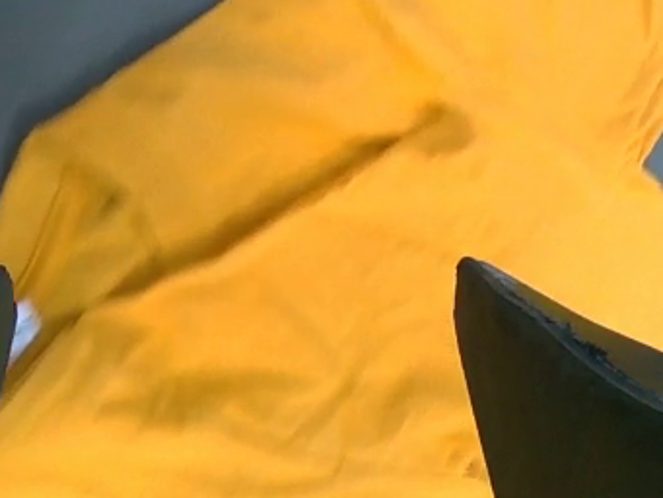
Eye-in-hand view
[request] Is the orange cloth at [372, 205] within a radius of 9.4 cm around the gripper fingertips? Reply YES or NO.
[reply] NO.
